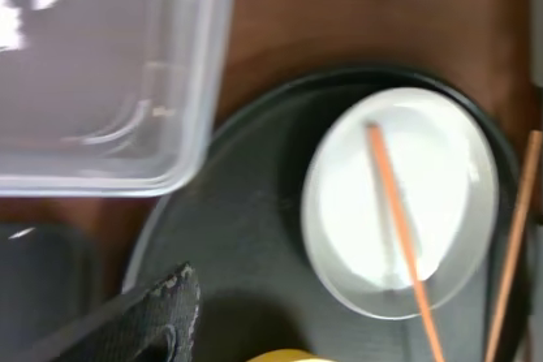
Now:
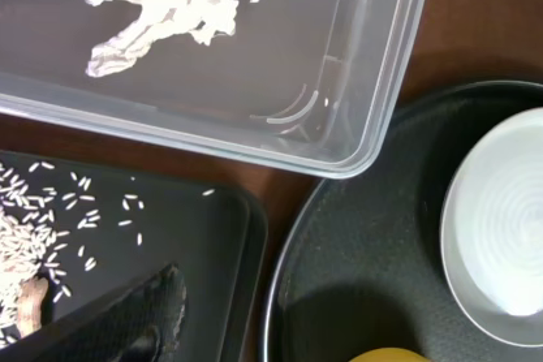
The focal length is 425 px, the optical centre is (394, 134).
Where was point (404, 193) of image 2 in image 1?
[263, 194]
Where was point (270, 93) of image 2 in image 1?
[85, 110]
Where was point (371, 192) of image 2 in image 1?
[226, 198]
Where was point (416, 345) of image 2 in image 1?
[300, 342]
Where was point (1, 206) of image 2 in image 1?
out of view
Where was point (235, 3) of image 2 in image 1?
[12, 11]
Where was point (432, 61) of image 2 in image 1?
[279, 55]
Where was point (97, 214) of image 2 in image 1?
out of view
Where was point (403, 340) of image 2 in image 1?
[286, 340]
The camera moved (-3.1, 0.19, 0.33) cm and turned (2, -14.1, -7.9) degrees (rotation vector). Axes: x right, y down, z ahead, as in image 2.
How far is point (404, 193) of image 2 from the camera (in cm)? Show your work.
In image 1: (263, 194)
Lens distortion: small
With the camera's turn undone = (263, 194) rotated by (-2, 14.1, 7.9) degrees = (363, 195)
Parallax in x = 363 - 404 = -41 px
Pixels from centre = 363 - 394 = -31 px
Depth = (focal length · move right - pixels from centre · move ahead) / parallax = (425 · (-3.1) - (-31) · 0.33) / (-41) = (-1317.5 - (-10.23)) / (-41) = -1307.27 / (-41) = 31.9 cm
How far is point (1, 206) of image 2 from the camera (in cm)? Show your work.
In image 1: out of view, so can't triangulate
Depth by eye ≈ 23.4 cm
